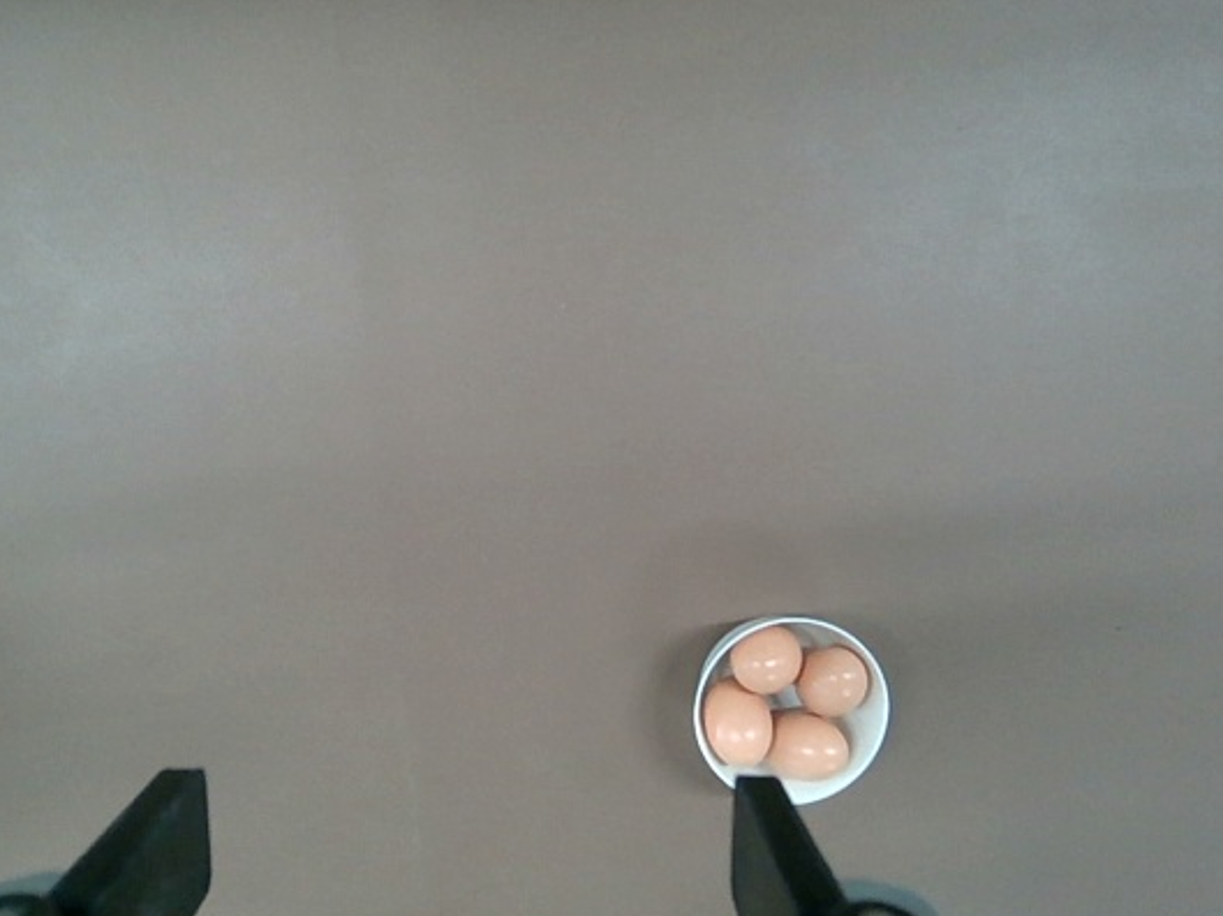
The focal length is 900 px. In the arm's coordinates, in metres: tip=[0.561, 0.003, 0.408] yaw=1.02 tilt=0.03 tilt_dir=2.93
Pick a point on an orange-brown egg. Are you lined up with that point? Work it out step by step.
Orange-brown egg: pixel (766, 660)
Where the gripper would land: (520, 505)
Gap right in the picture ≈ 0.145 m
Gap up in the picture ≈ -0.088 m
Picture right, in the arm's axes = (cos(yaw), sin(yaw)) = (cos(1.02), sin(1.02)) = (0.523, 0.852)
Picture up, in the arm's axes = (-sin(yaw), cos(yaw)) = (-0.852, 0.523)
Move = gap right * picture right + gap up * picture up = 0.145 * (0.523, 0.852) + (-0.088) * (-0.852, 0.523) = (0.151, 0.078) m
Goal = tip + move = (0.561, 0.003) + (0.151, 0.078) = (0.712, 0.081) m
Distance to move = sqrt(0.151^2 + 0.078^2) = 0.170 m
Lined up (within 0.02 m)? 0.170 >= 0.02, so no
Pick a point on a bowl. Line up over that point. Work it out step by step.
Bowl: pixel (863, 725)
Where the gripper would land: (520, 505)
Gap right in the picture ≈ 0.207 m
Gap up in the picture ≈ -0.131 m
Picture right, in the arm's axes = (cos(yaw), sin(yaw)) = (cos(1.02), sin(1.02)) = (0.523, 0.852)
Picture up, in the arm's axes = (-sin(yaw), cos(yaw)) = (-0.852, 0.523)
Move = gap right * picture right + gap up * picture up = 0.207 * (0.523, 0.852) + (-0.131) * (-0.852, 0.523) = (0.220, 0.108) m
Goal = tip + move = (0.561, 0.003) + (0.220, 0.108) = (0.781, 0.111) m
Distance to move = sqrt(0.220^2 + 0.108^2) = 0.245 m
Lined up before moving (within 0.02 m)? 0.245 >= 0.02, so no
